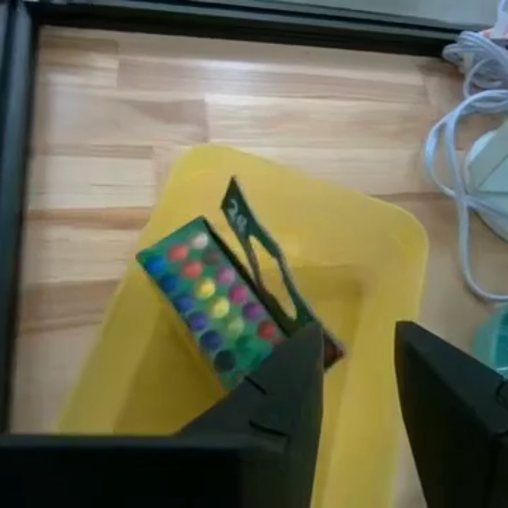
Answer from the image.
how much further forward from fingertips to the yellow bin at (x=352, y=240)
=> 0.156 m from the fingertips.
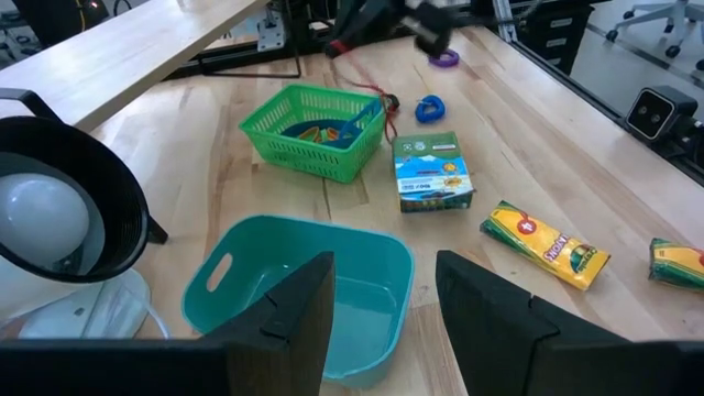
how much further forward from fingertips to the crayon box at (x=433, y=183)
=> 0.240 m from the fingertips.
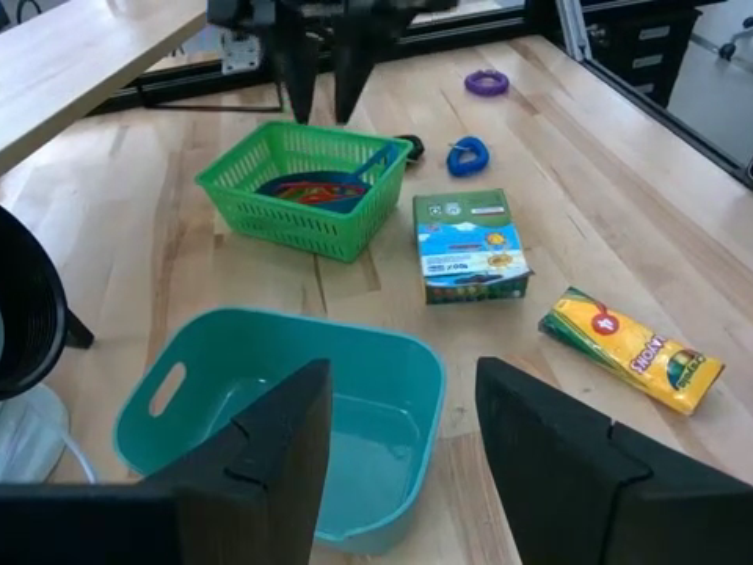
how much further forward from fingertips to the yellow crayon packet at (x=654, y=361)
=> 0.158 m from the fingertips.
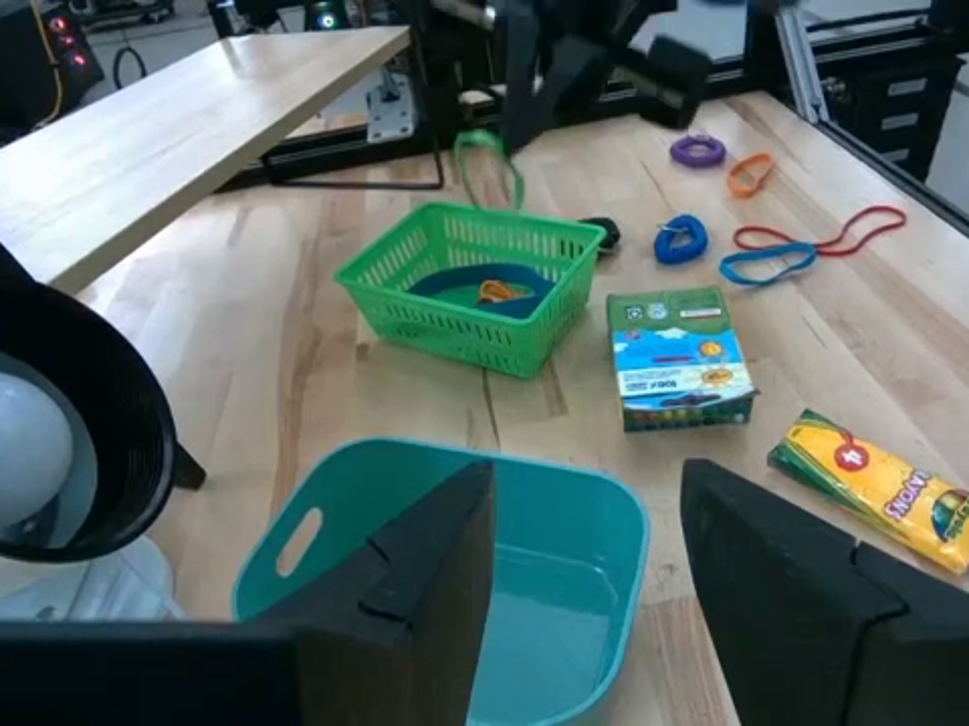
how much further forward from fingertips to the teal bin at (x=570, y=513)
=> 0.153 m from the fingertips.
